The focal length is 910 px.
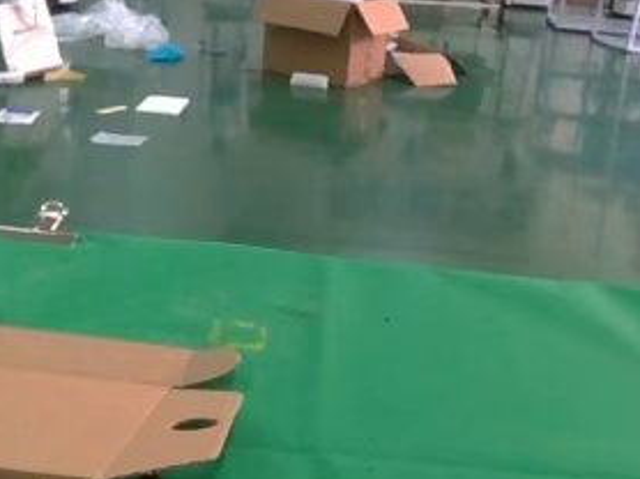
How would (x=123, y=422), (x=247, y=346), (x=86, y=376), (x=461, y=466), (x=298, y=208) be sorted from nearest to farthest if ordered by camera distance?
(x=123, y=422)
(x=461, y=466)
(x=86, y=376)
(x=247, y=346)
(x=298, y=208)

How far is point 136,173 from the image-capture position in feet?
9.947

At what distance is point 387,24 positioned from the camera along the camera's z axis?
4153mm

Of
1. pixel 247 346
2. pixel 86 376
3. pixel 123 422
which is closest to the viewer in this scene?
pixel 123 422

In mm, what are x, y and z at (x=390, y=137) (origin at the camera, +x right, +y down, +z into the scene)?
(273, -402, 3593)

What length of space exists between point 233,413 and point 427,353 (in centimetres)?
18.7

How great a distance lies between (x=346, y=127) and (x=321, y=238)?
104.7 cm

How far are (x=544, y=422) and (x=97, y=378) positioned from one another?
0.277 m

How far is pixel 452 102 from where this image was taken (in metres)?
4.049

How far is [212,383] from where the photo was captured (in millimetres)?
568

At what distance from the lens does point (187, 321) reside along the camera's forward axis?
2.089 feet

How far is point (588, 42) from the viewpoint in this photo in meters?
5.163

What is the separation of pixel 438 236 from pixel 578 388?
222.7cm

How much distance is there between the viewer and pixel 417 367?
2.000 feet

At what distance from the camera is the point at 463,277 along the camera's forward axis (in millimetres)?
751

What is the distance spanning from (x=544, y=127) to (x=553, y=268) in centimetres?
130.9

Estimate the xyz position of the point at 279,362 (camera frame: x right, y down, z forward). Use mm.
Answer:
(-27, 82, 599)

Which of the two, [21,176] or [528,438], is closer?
[528,438]

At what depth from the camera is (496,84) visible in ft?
14.248

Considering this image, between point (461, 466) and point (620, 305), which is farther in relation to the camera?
point (620, 305)

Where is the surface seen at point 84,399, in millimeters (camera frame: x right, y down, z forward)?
(-133, 90, 501)

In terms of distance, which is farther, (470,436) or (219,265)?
(219,265)

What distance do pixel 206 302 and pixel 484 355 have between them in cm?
20.4
